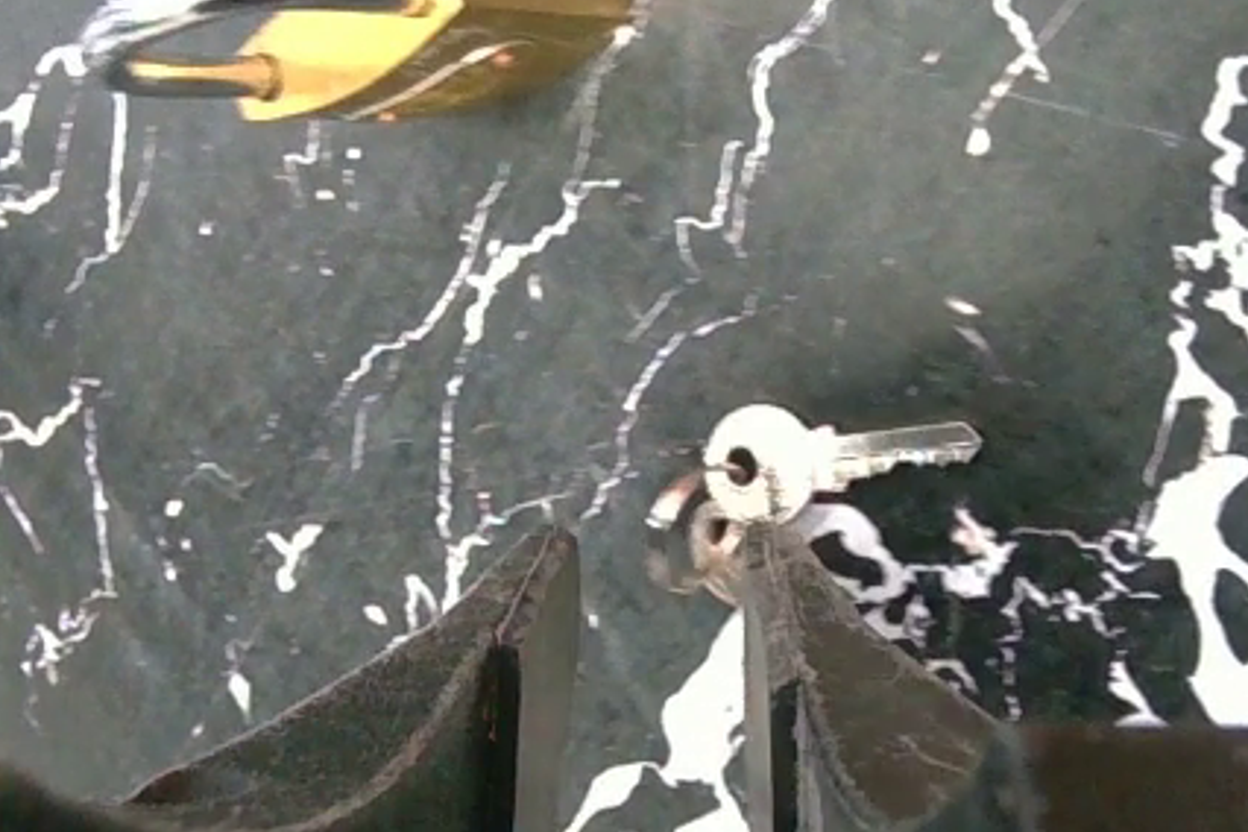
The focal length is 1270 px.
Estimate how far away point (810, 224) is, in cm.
14.7
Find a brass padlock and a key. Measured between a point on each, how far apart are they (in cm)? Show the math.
Brass padlock: at (437, 27), depth: about 13.1 cm
Key: at (774, 464), depth: about 15.5 cm
Offset in the image plane: about 5.8 cm
Depth offset = 15.5 - 13.1 = 2.4 cm
Total distance = sqrt(offset in the image plane^2 + depth offset^2) = sqrt(5.8^2 + 2.4^2) = 6.3 cm
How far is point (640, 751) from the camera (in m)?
0.18
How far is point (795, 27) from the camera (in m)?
0.14
